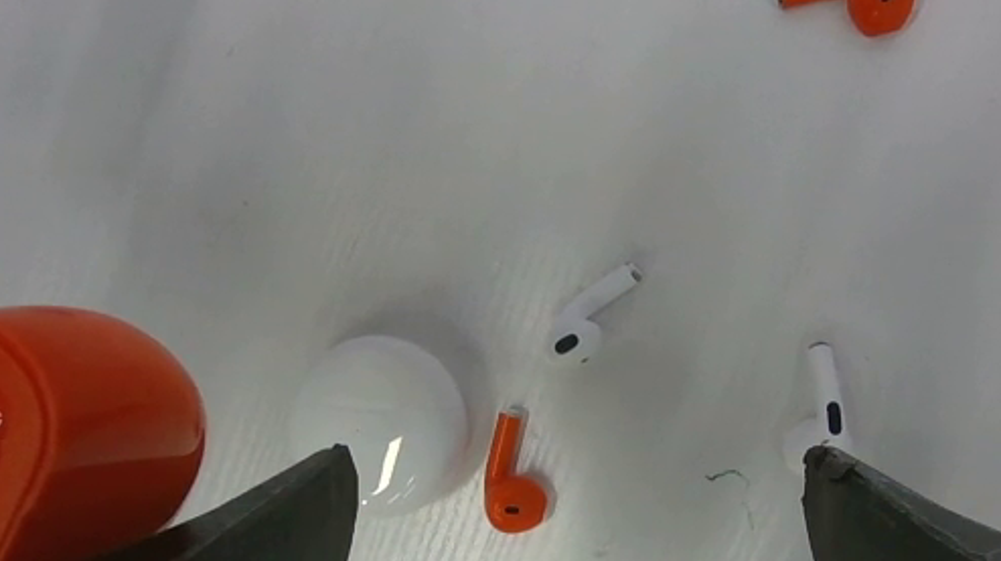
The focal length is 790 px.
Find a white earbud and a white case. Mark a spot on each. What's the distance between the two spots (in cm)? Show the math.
White earbud: at (586, 308), depth ≈ 20.8 cm
White case: at (381, 422), depth ≈ 20.4 cm
Offset across the image ≈ 6.0 cm
Depth offset = 20.8 - 20.4 = 0.4 cm
Total distance = √(offset across the image² + depth offset²) = √(6.0² + 0.4²) = 6.0 cm
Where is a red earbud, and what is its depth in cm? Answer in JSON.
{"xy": [513, 476], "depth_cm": 21.2}
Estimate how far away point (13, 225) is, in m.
0.253
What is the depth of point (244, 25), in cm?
23.4
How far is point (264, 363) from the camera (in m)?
0.234
